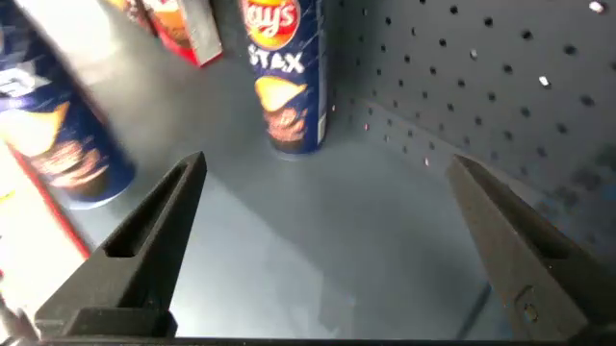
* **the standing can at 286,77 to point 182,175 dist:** 19.2 centimetres.
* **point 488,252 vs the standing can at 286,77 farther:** The standing can at 286,77.
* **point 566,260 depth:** 7.4 centimetres.
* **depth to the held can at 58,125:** 22.8 centimetres.
